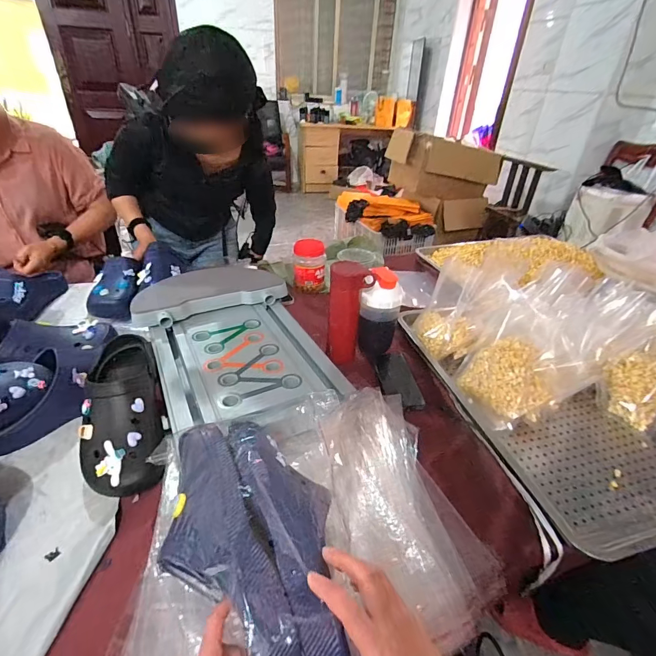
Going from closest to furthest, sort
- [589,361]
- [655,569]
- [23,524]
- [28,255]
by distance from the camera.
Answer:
[23,524] → [655,569] → [589,361] → [28,255]

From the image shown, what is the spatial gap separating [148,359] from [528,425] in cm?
70.3

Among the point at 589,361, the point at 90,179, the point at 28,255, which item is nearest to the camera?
the point at 589,361

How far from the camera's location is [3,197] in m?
1.132

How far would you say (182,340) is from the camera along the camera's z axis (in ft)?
2.558

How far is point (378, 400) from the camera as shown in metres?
0.714

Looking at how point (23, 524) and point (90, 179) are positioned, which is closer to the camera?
point (23, 524)

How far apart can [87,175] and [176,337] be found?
34.68 inches

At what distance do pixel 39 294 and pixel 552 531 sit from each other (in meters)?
1.254

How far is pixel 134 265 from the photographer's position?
1058 mm

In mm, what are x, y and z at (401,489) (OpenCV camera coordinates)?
(109, 238, 553)

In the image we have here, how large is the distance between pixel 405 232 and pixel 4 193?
7.415 feet

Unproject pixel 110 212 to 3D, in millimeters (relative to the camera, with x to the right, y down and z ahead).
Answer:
(-799, -426, 1371)

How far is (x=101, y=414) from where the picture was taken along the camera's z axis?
0.566m

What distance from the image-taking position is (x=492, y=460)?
0.613 m

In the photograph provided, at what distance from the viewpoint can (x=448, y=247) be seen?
54.32 inches

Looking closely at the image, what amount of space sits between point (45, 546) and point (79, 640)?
13.9cm

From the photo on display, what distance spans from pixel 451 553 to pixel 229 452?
0.315 metres

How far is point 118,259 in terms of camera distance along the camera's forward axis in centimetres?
104.8

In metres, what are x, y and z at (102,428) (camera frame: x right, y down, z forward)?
(-0.337, 0.151, 0.558)

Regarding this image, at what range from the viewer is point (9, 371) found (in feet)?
1.999

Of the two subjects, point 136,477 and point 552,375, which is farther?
point 552,375

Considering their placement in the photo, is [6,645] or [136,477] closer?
[6,645]
